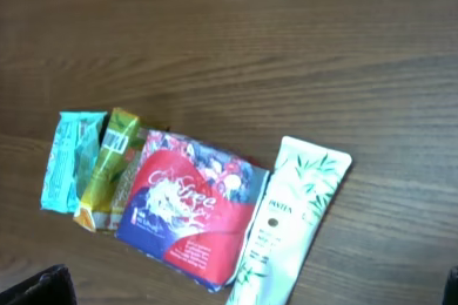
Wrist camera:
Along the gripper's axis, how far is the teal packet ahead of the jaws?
Looks like 35.0 cm.
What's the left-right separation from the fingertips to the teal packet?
22.4 cm to the left, roughly.
